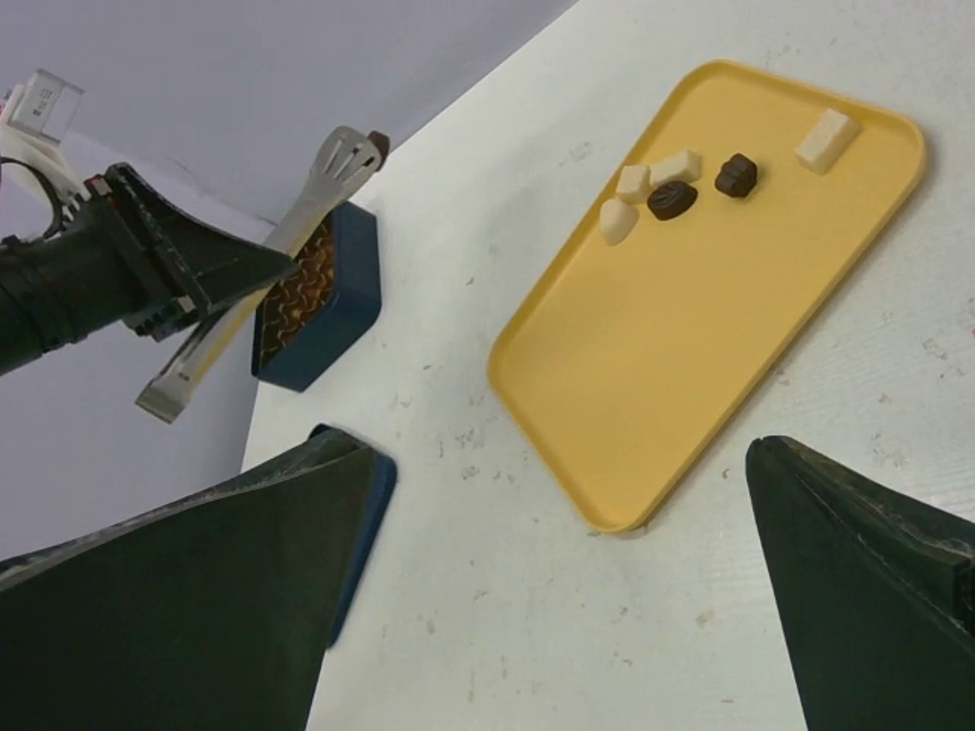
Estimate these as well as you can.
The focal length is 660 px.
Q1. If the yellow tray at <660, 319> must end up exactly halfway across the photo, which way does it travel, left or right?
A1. left

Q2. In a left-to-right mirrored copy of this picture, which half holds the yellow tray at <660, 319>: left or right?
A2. left

